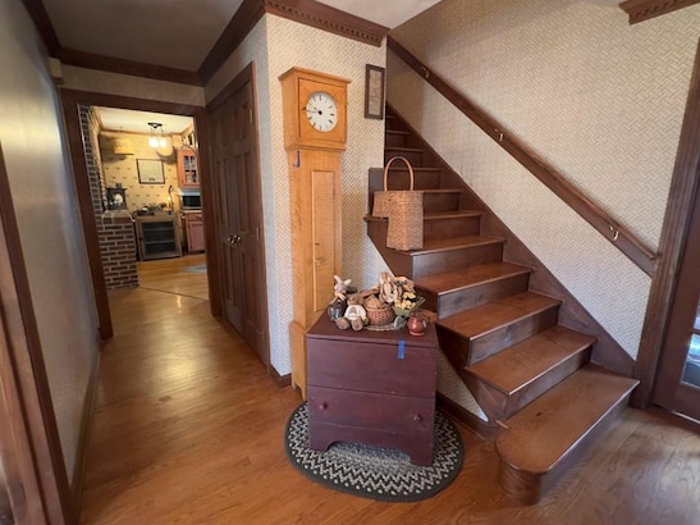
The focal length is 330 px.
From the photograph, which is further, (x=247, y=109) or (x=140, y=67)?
(x=140, y=67)

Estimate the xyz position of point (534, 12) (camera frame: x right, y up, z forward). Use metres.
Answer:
(1.21, 1.65, 2.15)

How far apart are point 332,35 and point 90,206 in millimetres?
2330

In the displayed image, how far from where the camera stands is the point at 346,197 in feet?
7.13

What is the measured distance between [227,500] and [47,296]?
1.15 metres

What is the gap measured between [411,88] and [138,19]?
2.11m

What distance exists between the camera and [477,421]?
179 cm

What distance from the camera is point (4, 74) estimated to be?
1.19 metres

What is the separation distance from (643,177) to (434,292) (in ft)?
4.31

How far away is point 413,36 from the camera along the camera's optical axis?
116 inches

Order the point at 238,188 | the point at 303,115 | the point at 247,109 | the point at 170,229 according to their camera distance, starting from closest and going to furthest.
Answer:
1. the point at 303,115
2. the point at 247,109
3. the point at 238,188
4. the point at 170,229

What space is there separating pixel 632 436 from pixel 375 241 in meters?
1.75

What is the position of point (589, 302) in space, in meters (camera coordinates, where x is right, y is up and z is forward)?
(1.53, -0.25, 2.13)

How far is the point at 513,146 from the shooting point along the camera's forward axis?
91.9 inches

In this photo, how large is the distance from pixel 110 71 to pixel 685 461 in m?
4.33

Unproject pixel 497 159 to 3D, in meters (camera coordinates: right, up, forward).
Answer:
(1.10, 0.77, 2.46)

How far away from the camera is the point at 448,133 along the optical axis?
276 cm

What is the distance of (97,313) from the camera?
9.45 feet

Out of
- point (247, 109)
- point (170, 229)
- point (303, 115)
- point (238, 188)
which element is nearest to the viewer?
point (303, 115)

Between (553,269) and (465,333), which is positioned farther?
(553,269)

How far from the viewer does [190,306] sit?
3746mm

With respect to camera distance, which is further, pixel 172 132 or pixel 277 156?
pixel 172 132

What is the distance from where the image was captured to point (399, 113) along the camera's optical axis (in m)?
3.17
